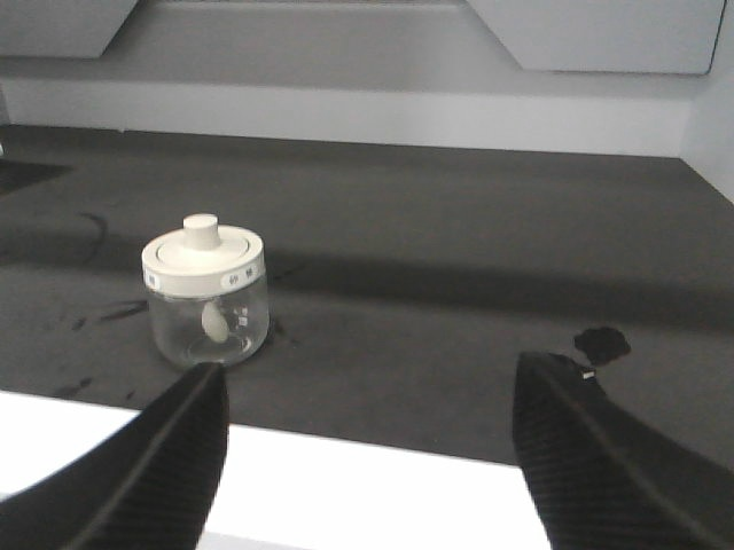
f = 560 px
Which way should the camera turn, right or left, for the jar to leave the frame before whatever is at the centre of the current view does? Answer: Right.
To centre the jar by extending the frame, which side should I extend, right or left? Answer: Left.
If an object at the centre and the off-white lid were listed from right to left, would the off-white lid be listed after or before the centre object? Answer: After.
